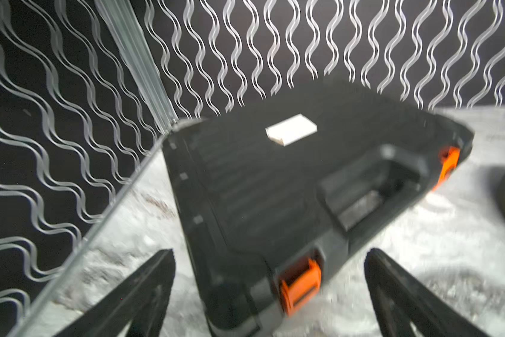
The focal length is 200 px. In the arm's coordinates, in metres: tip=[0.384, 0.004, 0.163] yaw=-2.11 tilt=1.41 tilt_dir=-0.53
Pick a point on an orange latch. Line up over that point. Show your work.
Orange latch: at (302, 290)
Where the gripper would land: (277, 313)
Offset right in the image ≈ 0.019 m
Offset up in the image ≈ 0.021 m
Image right, in the arm's axes = (cos(yaw), sin(yaw)) = (cos(-2.11), sin(-2.11)) = (-0.513, -0.858)
Image up, in the arm's axes = (-sin(yaw), cos(yaw)) = (0.858, -0.513)
Move = offset right × image right + offset up × image up = 0.019 × (-0.513, -0.858) + 0.021 × (0.858, -0.513) = (0.008, -0.027) m
New position = tip + move = (0.384, 0.004) + (0.008, -0.027) = (0.392, -0.023) m
Distance to move = √(0.008² + (-0.027)²) = 0.028 m
Lined up before moving (within 0.02 m)? 0.028 ≥ 0.02, so no
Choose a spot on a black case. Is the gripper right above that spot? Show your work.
Black case: at (264, 198)
Where the gripper would land: (277, 313)
Offset right in the image ≈ -0.011 m
Offset up in the image ≈ 0.089 m
Image right, in the arm's axes = (cos(yaw), sin(yaw)) = (cos(-2.11), sin(-2.11)) = (-0.513, -0.858)
Image up, in the arm's axes = (-sin(yaw), cos(yaw)) = (0.858, -0.513)
Move = offset right × image right + offset up × image up = -0.011 × (-0.513, -0.858) + 0.089 × (0.858, -0.513) = (0.082, -0.036) m
New position = tip + move = (0.384, 0.004) + (0.082, -0.036) = (0.466, -0.032) m
Distance to move = √(0.082² + (-0.036)²) = 0.090 m
Lined up (within 0.02 m)? 0.090 ≥ 0.02, so no
